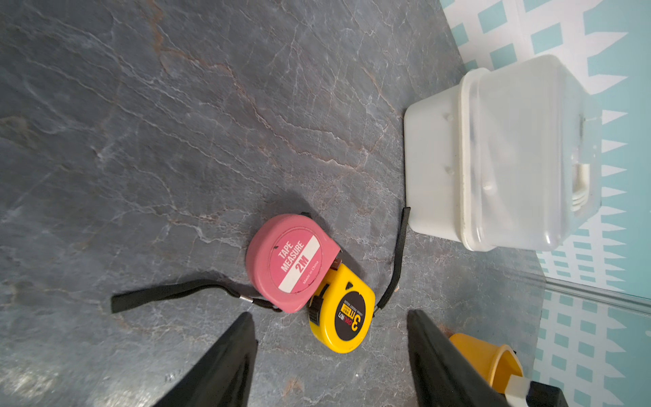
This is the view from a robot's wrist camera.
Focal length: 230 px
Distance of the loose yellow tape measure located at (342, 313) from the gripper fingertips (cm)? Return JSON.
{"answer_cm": 8.8}
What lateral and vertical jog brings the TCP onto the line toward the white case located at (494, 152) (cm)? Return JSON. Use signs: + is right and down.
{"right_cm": 13.8, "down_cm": -3.4}
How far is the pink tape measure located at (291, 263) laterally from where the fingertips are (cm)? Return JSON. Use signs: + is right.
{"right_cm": -2.6}
